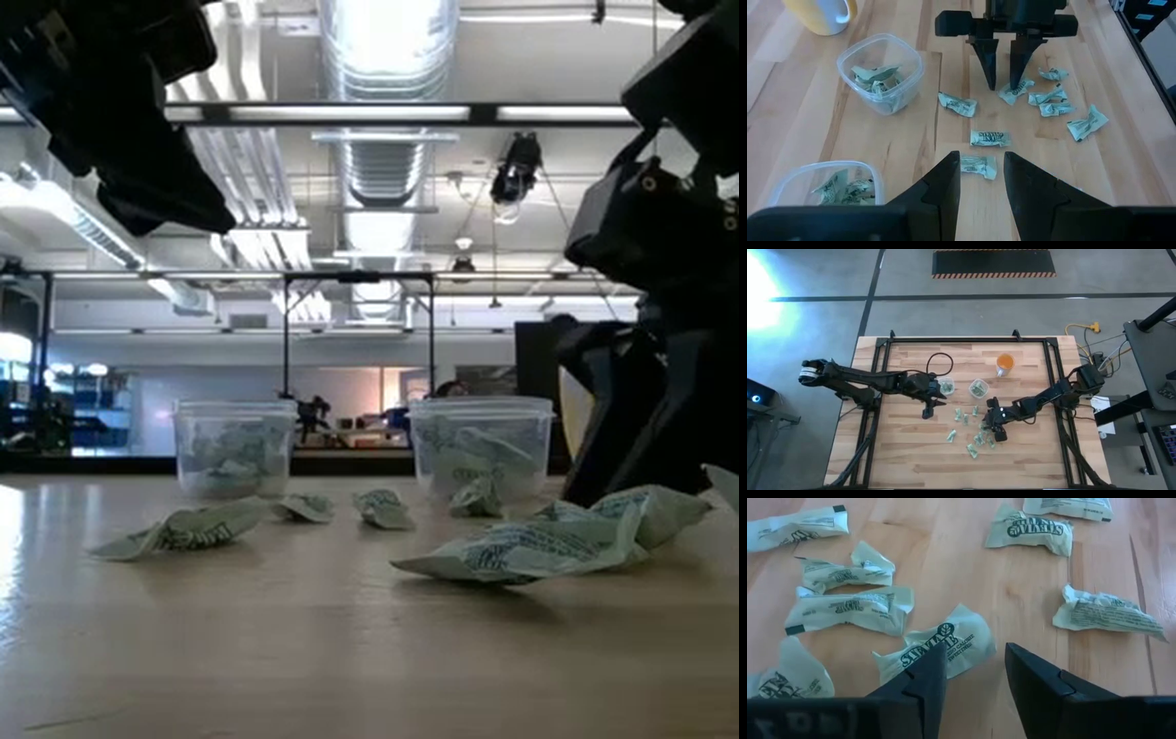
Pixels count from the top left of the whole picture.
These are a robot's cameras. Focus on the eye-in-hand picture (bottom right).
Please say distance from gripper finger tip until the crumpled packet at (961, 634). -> About 1.4cm straight-line.
